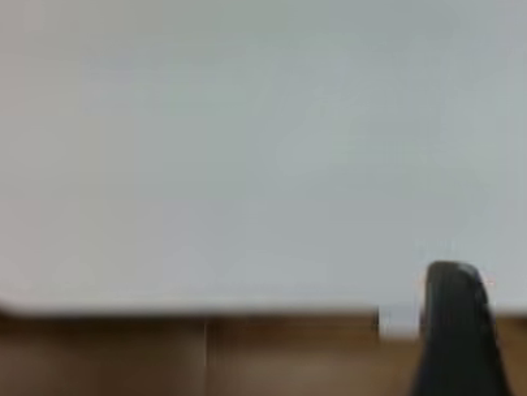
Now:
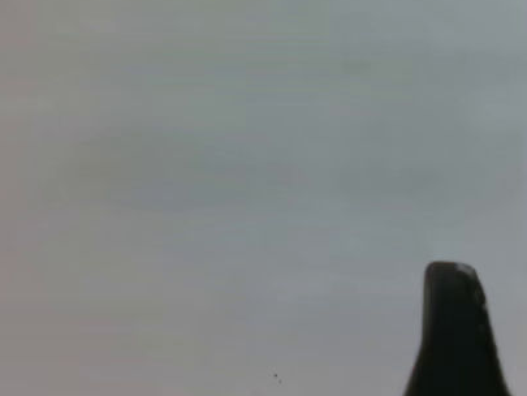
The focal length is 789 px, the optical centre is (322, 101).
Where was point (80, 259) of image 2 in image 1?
[77, 122]
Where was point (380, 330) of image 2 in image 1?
[393, 197]
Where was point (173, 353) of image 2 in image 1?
[180, 219]
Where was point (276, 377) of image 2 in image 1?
[286, 243]
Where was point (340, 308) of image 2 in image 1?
[352, 174]
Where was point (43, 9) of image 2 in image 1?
out of view
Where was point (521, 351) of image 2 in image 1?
out of view
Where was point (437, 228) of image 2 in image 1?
[457, 91]
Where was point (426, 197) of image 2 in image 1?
[446, 57]
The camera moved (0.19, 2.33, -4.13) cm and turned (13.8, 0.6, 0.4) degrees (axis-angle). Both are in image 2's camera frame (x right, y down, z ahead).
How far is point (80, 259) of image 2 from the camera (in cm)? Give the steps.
In image 1: (77, 122)
Lens distortion: small
With the camera's turn undone = (77, 122) rotated by (-13.8, -0.6, -0.4) degrees = (59, 319)
Shift in y = 319 - 259 = 60 px
Pixels from centre = 319 - 101 = 218 px
Depth = (focal length * move down - pixels from centre * move ahead) / shift = (789 * 2.33 - 218 * (-4.13)) / 60 = (1838.37 - (-900.34)) / 60 = 2738.71 / 60 = 45.6 cm
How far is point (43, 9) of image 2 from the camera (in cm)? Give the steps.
In image 1: out of view, so can't triangulate
Depth ~ 53.4 cm
